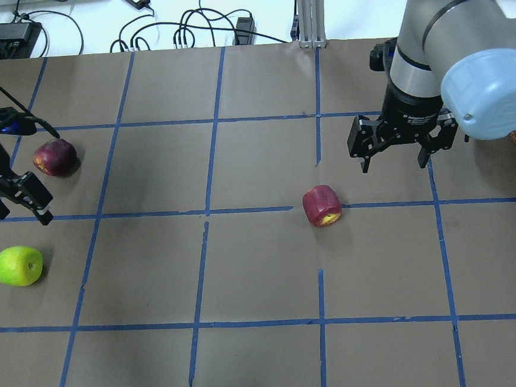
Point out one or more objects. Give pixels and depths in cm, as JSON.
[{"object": "dark red apple", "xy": [55, 157], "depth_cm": 90.2}, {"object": "aluminium frame post", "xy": [312, 13], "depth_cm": 97.4}]
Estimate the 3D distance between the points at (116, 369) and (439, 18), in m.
0.775
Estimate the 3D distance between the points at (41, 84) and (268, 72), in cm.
59.8
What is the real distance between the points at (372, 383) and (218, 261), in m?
0.375
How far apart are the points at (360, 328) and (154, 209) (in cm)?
50.5
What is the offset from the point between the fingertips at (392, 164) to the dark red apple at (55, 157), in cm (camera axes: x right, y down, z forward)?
-68.4, -4.4, 24.8
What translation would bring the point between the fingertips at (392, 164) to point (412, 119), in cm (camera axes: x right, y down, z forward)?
-0.3, -3.9, -13.7
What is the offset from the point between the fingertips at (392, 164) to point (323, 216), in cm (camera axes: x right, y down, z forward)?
-10.3, 8.4, 16.9
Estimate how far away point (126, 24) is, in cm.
125.5
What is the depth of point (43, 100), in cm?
104.8
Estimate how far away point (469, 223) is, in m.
0.853
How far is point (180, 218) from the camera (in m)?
0.896
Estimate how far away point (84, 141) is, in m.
0.988
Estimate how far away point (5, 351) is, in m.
0.797
